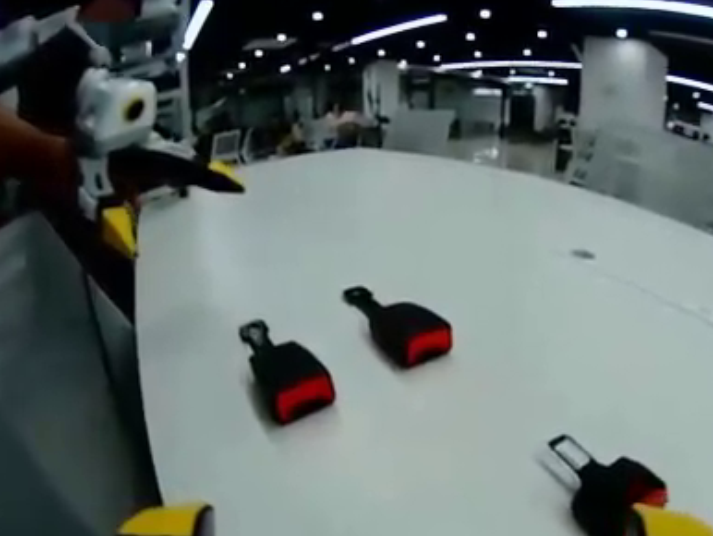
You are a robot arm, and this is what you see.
Question: Less than 200 mm between the lens and point (242, 322)? (yes/no)
Answer: no

Question: What depth does the camera see point (459, 56) at in mm?
Answer: 5469

Question: How far back from the lens is point (202, 487) in mm?
Answer: 206

Question: What's the distance from my viewpoint to point (287, 464) in mm?
Answer: 222

Question: Please give distance of point (507, 355) from point (459, 56). [mm]
Answer: 6412

Question: Point (224, 525) is it farther from camera than point (634, 409)? (yes/no)
Answer: no

